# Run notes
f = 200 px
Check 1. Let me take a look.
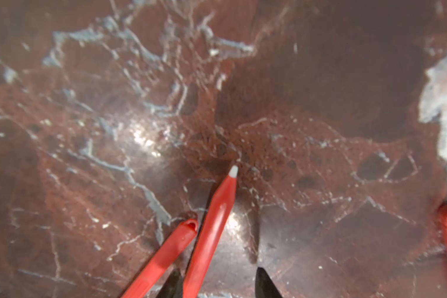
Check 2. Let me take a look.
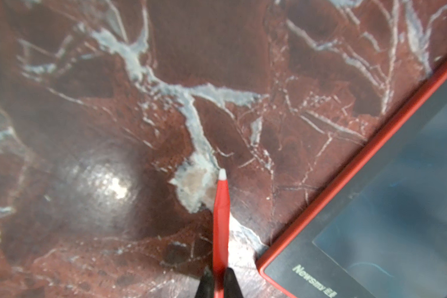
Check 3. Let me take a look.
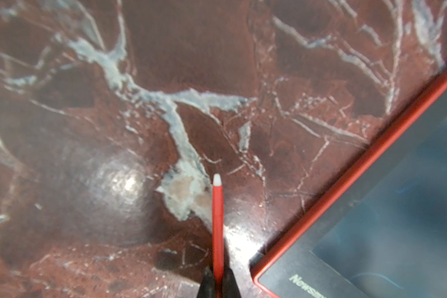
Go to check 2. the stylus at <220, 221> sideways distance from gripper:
Right: 0.001 m.
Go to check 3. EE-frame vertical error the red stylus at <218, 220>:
Up: 0.032 m.
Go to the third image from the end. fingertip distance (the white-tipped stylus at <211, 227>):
0.027 m.
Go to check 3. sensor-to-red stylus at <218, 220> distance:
0.081 m.
